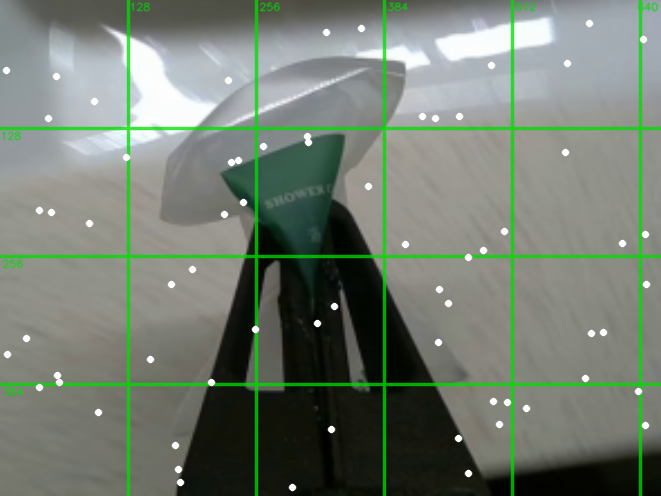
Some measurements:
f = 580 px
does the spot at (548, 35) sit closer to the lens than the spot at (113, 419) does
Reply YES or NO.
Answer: NO
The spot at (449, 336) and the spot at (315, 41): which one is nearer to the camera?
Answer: spot at (449, 336)
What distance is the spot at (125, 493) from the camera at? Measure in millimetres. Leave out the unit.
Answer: 197
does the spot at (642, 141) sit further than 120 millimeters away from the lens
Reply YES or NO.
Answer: YES
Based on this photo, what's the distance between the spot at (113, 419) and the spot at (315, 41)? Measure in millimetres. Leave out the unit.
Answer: 237
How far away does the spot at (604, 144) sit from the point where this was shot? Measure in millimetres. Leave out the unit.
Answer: 218
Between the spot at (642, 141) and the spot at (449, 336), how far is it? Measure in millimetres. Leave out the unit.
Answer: 98
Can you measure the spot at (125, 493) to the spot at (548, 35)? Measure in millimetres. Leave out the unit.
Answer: 327
